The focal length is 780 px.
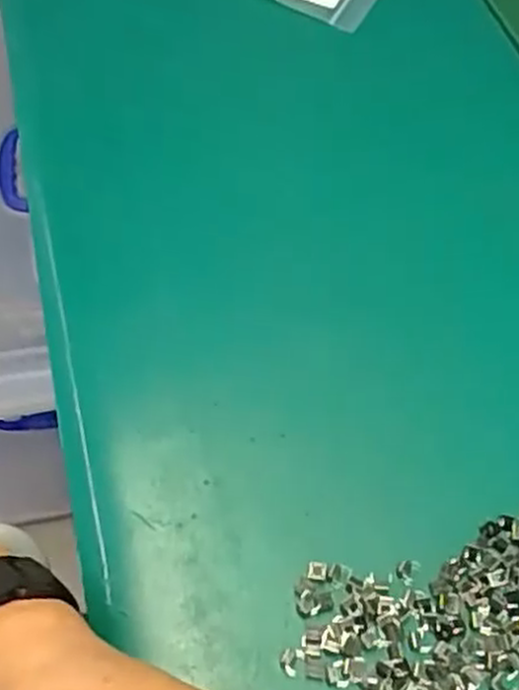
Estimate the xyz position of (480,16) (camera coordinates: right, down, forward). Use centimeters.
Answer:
(13.6, -20.1, 48.6)

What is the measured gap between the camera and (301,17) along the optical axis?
507mm

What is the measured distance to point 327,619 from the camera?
0.281 metres

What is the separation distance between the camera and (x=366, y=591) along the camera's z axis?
0.286 m

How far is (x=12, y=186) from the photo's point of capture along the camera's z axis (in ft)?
3.063

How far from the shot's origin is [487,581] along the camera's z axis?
0.288m

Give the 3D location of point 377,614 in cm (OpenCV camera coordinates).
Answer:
(4.3, 9.9, 28.0)

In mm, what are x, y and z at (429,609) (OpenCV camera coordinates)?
(63, 98, 282)

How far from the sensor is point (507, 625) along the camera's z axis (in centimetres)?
27.9

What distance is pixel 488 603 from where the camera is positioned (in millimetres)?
283

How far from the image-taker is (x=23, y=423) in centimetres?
81.2

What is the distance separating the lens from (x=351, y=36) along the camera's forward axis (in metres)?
0.505
